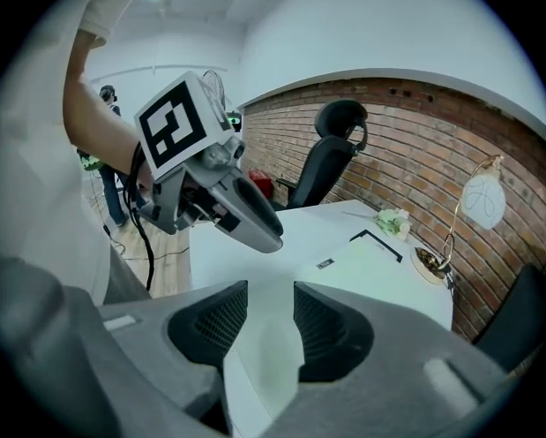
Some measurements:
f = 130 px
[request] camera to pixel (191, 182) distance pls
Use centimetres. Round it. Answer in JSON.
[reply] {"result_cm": 10}
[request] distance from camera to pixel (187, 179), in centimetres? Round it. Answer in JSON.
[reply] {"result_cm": 9}
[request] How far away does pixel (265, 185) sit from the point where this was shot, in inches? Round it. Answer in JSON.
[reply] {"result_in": 57}
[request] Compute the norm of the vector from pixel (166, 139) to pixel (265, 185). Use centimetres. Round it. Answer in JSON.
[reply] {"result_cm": 142}
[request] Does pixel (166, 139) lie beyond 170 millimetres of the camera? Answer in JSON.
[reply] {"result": false}
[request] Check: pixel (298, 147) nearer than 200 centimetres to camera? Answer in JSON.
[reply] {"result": true}
